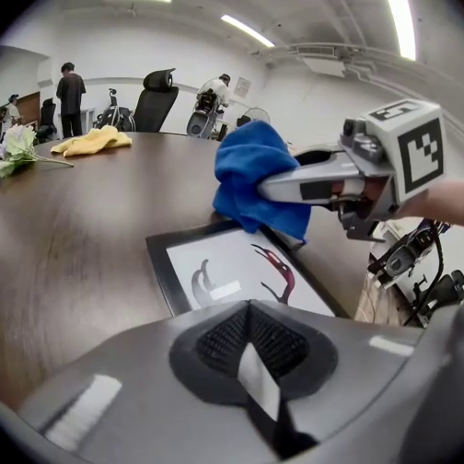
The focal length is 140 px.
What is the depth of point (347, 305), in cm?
15.9
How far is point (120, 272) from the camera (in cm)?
9.4
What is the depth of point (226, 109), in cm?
319.7
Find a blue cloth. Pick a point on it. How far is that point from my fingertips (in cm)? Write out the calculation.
Where the fingertips would meet: at (254, 297), depth: about 11.0 cm
Blue cloth: at (255, 179), depth: about 13.4 cm
Forward = object depth - fingertip depth = 13.4 - 11.0 = 2.4 cm
Right of the fingertips: about 0.3 cm
Down from the fingertips: about -10.8 cm
Total distance = sqrt(forward^2 + right^2 + down^2) = sqrt(2.4^2 + 0.3^2 + (-10.8)^2) = 11.1 cm
